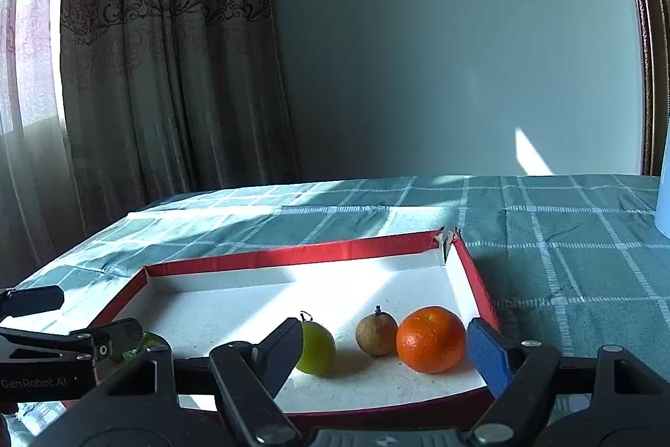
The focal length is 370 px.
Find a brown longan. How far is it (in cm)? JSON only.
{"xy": [376, 335], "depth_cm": 23.8}
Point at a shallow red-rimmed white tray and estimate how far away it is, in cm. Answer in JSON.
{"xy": [290, 252], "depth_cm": 34.2}
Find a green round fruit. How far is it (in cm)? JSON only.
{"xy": [317, 348], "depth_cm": 22.5}
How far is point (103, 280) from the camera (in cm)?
38.9
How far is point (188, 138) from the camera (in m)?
1.03
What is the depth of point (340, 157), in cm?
134.6
